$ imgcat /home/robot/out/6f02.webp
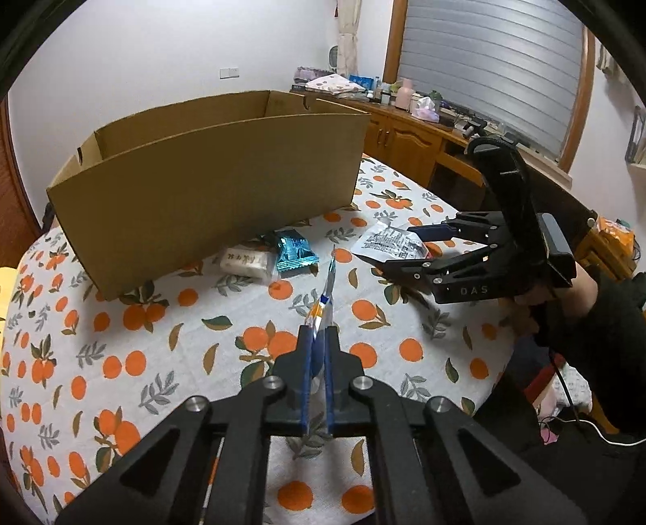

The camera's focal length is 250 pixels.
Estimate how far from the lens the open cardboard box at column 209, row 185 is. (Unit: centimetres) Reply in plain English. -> 17.5 centimeters, roughly.
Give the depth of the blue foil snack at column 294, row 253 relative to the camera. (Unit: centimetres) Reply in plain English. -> 21.7 centimeters, roughly.
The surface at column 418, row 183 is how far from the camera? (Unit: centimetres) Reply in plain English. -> 133.5 centimeters, roughly.
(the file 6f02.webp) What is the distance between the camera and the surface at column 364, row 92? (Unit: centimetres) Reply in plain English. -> 152.4 centimeters.
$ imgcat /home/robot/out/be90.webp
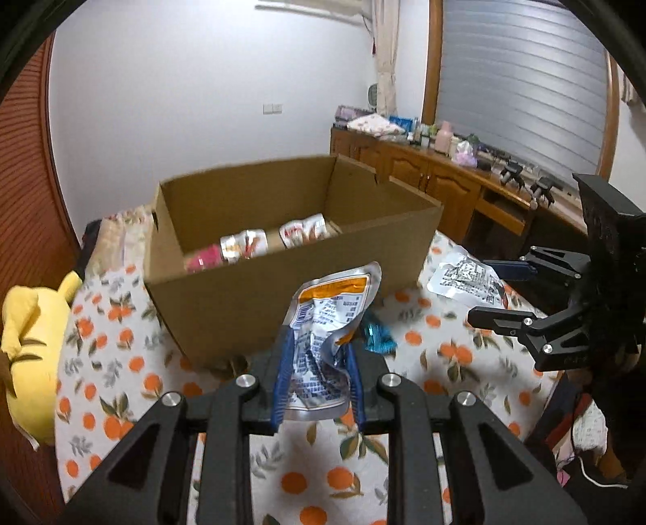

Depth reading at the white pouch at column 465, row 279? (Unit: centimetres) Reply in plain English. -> About 19.0 centimeters from the camera.
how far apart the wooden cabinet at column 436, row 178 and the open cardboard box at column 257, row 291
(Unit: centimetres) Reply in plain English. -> Straight line: 148.2 centimeters.
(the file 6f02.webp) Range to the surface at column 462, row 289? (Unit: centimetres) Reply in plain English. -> About 15.7 centimeters from the camera.
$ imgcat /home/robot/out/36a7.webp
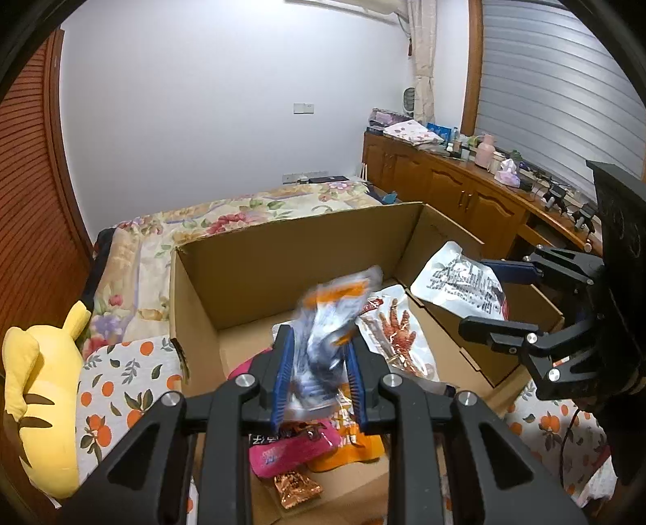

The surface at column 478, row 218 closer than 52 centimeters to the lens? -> No.
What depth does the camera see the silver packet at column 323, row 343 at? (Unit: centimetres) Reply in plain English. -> Around 11.0 centimeters.
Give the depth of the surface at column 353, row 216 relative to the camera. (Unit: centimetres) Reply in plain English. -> About 27.2 centimeters from the camera.
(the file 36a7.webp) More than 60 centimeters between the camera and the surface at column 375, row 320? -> No.
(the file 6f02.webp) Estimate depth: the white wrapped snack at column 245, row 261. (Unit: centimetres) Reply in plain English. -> Its depth is about 20.3 centimeters.
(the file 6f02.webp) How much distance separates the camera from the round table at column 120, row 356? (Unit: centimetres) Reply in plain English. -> Maybe 13.3 centimeters.
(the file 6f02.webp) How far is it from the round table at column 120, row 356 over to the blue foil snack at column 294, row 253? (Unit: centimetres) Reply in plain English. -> They're about 17.4 centimeters apart.
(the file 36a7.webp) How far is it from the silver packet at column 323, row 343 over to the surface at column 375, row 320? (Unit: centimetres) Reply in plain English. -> They're about 18.7 centimeters apart.
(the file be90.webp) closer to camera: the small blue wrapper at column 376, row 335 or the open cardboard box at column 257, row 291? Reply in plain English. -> Should be the open cardboard box.
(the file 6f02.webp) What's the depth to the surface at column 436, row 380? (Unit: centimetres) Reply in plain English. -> Its depth is about 15.7 centimeters.
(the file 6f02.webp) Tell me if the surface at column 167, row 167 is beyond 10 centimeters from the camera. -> Yes.
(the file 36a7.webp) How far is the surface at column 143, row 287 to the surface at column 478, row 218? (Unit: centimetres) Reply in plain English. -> Around 161.9 centimeters, point to point.
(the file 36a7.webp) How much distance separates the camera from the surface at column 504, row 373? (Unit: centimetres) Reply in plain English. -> I'd estimate 20.9 centimeters.
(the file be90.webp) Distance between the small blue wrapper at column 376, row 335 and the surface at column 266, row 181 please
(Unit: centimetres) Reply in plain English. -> The distance is about 28.2 centimeters.
